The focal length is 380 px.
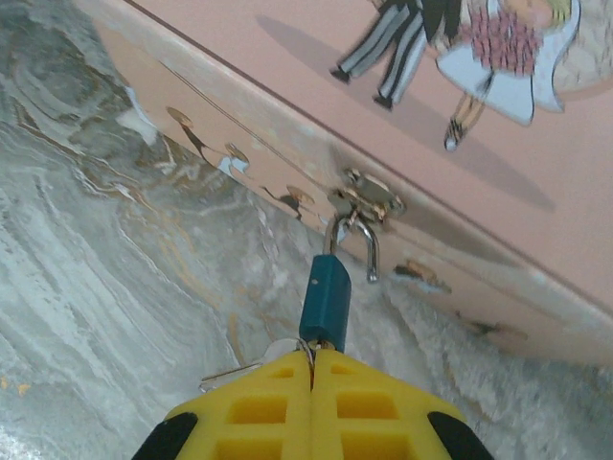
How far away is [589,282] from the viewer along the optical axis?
0.107 meters

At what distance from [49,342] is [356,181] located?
144 millimetres

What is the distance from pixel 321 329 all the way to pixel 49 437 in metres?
0.137

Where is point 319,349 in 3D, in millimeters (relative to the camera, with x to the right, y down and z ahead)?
(3, 28, 88)

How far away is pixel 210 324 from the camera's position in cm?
16.8

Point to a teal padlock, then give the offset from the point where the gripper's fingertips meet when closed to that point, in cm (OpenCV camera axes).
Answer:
(326, 297), offset (0.3, -2.0, -0.7)

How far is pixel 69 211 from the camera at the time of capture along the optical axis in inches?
6.68

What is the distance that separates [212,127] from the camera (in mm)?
143

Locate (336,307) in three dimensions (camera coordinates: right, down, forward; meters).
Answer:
(0.007, 0.018, 0.088)

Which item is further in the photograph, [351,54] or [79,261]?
[79,261]

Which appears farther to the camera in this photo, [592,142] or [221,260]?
[221,260]

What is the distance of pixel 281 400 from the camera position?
0.070m

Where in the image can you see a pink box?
(287, 105)

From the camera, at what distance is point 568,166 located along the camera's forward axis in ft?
0.380

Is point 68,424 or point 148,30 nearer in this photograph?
point 148,30

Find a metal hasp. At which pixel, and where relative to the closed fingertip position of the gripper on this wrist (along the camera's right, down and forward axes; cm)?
(369, 198), offset (1.9, -4.6, 2.7)

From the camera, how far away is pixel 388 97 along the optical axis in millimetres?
111

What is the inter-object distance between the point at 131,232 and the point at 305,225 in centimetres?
8.1

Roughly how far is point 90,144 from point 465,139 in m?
0.167

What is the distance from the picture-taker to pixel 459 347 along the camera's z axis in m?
0.184
